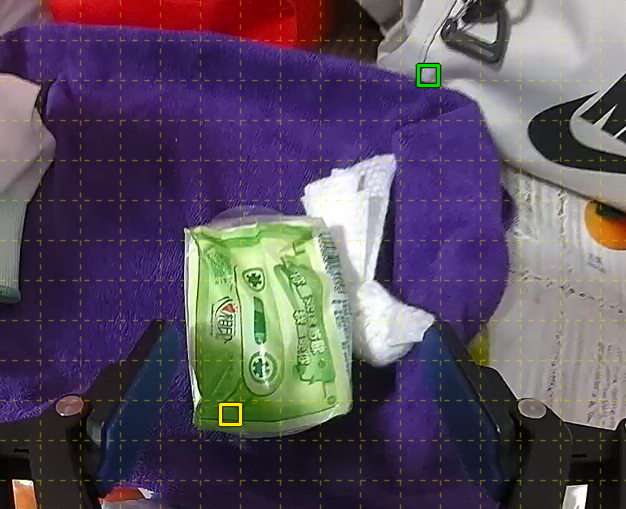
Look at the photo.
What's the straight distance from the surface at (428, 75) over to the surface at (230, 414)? 18.2 cm
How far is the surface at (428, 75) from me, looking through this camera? 18.7 cm
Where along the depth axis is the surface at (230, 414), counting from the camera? 11.7 cm
